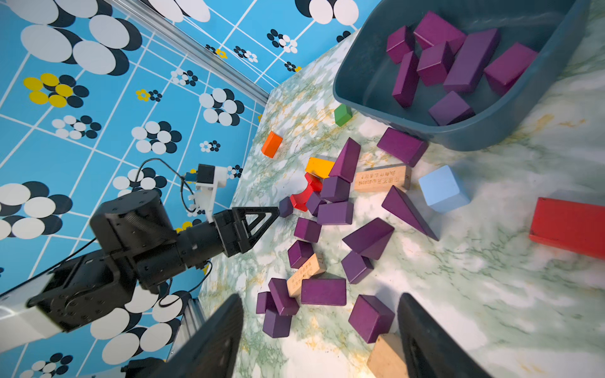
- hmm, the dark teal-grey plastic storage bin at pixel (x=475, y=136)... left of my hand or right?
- Right
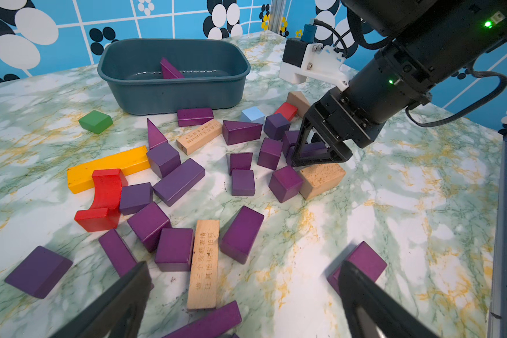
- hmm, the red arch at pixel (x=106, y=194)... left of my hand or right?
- Left
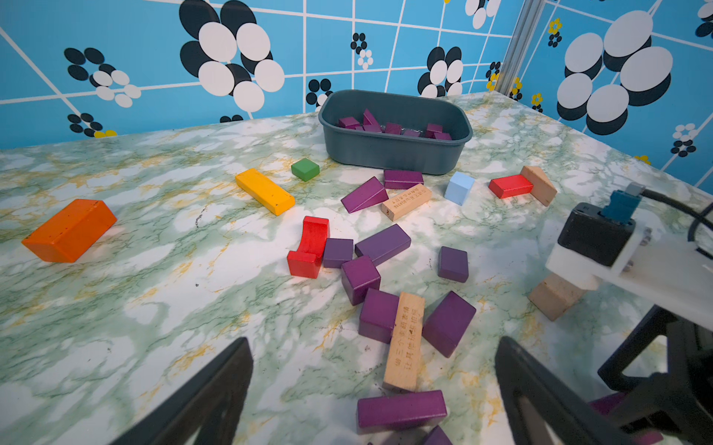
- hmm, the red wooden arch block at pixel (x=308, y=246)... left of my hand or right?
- Left
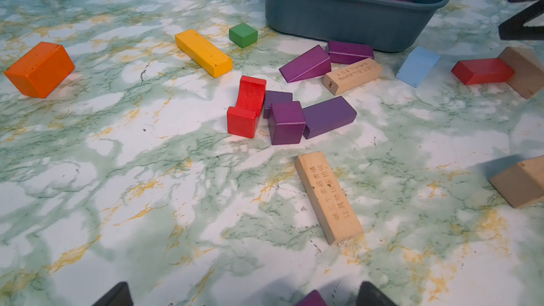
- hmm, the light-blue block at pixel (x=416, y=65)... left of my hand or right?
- Right
